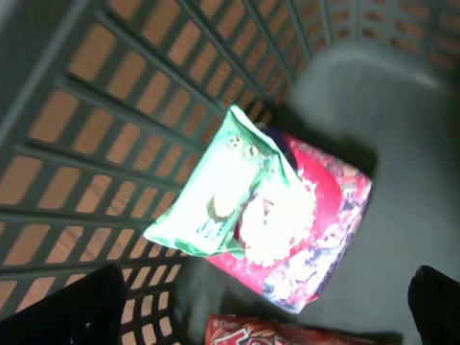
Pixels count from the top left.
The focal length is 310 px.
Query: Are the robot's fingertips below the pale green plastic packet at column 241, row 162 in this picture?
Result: Yes.
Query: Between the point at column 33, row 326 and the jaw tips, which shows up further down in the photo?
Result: In the photo, the point at column 33, row 326 appears further down.
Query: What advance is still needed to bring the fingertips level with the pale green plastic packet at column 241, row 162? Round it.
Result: It's 15 centimetres.
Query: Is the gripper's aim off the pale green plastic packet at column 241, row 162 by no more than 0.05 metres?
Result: Yes.
